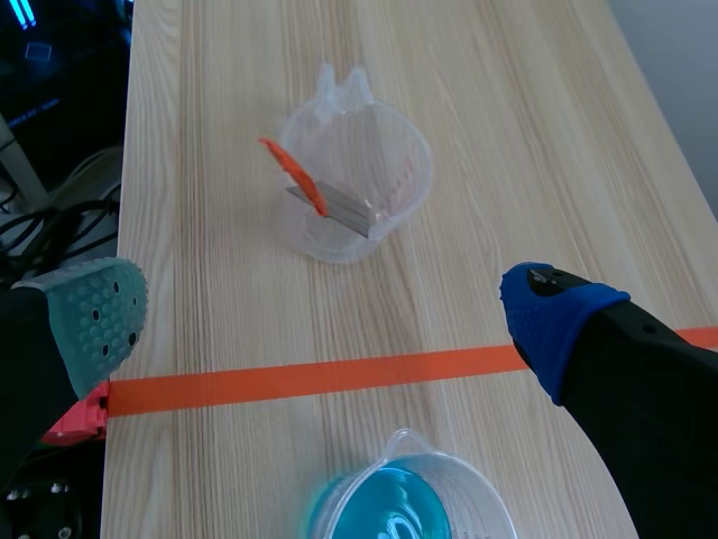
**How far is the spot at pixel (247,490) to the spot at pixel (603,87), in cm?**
It comes to 56.7 centimeters.

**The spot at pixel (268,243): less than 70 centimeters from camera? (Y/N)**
Y

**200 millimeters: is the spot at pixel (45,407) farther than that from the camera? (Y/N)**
N

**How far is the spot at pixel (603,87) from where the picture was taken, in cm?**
Maybe 52.5 centimeters.

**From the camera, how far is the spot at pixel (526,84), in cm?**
48.2 centimeters, roughly.

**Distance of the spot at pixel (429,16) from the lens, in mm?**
Around 478 millimeters.

